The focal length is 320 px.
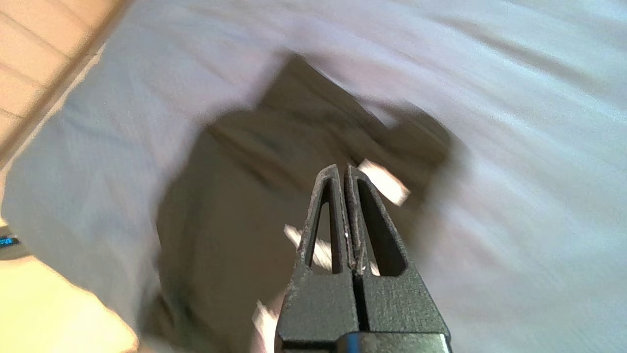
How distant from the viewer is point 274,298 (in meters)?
0.295

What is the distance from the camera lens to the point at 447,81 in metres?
0.372

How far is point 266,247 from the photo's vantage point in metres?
0.305

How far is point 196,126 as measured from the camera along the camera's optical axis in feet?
1.222

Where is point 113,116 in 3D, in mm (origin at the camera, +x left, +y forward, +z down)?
(258, 399, -77)

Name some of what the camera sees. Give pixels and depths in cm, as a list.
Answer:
- garment [235,205]: 32.6 cm

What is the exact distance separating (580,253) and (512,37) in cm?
25.6

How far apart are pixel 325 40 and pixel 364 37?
0.160 ft

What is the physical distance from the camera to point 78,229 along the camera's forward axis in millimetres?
366

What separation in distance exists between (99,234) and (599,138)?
57.4 centimetres

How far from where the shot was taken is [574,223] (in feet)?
1.057

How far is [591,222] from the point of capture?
321mm

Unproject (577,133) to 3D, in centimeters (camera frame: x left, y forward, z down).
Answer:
(-29.4, 34.8, -5.0)

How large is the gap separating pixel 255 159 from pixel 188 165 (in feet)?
0.264

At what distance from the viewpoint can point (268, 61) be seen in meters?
0.388
